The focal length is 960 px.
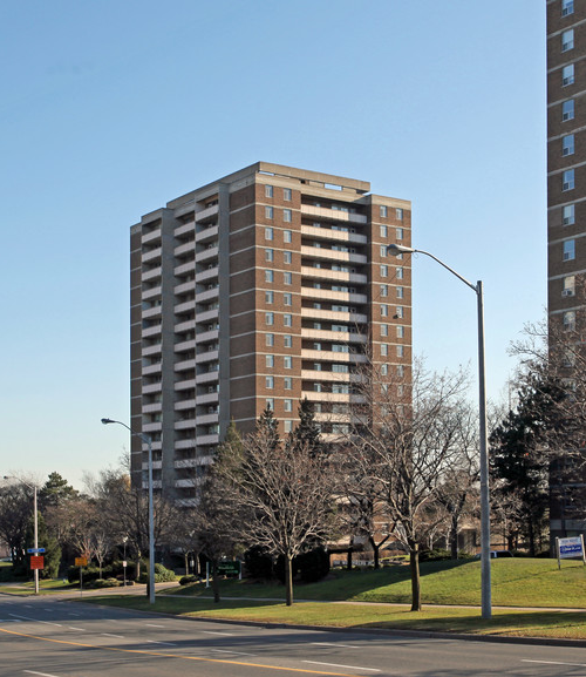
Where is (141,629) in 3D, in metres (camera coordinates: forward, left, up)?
(35.61, 5.68, -10.87)

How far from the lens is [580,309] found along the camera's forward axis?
127 feet

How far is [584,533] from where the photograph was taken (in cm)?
7016

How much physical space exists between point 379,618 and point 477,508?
3161cm

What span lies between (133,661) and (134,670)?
2.33 m

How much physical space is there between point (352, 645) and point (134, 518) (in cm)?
4908

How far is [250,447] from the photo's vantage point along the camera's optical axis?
52822 millimetres

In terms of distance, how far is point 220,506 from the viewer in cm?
4946

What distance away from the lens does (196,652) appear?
24.6m

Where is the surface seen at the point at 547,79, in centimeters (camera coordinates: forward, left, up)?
(7780, -2038, 2071)

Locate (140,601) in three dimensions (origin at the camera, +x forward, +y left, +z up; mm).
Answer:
(54403, 8735, -14996)

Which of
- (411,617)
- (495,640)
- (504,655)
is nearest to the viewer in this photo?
(504,655)

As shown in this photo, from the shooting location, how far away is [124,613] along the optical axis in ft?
161

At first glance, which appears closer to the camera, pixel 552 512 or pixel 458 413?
pixel 458 413

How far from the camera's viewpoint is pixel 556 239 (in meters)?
74.8

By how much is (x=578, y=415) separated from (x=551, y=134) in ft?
167

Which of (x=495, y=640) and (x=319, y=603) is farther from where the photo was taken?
(x=319, y=603)

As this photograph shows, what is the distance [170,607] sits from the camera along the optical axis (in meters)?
48.3

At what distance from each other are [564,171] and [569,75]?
7701mm

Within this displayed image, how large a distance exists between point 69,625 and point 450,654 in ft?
73.2

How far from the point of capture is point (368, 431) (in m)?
37.8

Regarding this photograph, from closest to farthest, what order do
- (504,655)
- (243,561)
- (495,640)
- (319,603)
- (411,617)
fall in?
(504,655)
(495,640)
(411,617)
(319,603)
(243,561)

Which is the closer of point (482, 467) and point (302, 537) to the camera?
point (482, 467)
